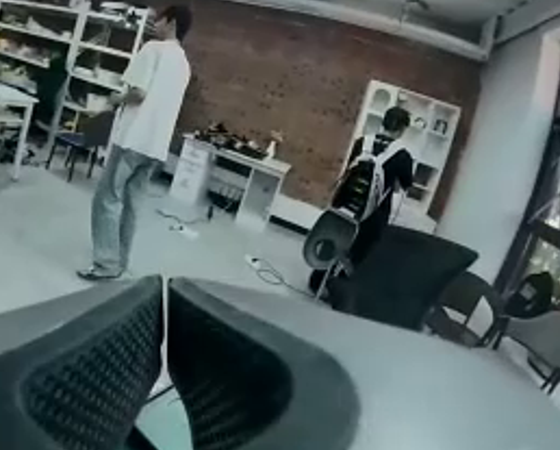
depth to the spot at pixel (x=391, y=20) (m):
3.46
distance between the spot at pixel (x=98, y=98) and the spot at pixel (x=148, y=266) (m):
2.77
the spot at pixel (x=98, y=98) distance from lens (m):
3.75
the spot at pixel (x=148, y=266) range from camera (m):
2.49
Euclidean distance the spot at pixel (x=391, y=20) to the spot at pixel (x=207, y=48) (m):
2.43
the spot at pixel (x=415, y=59) depth from viewpoint (m):
3.93
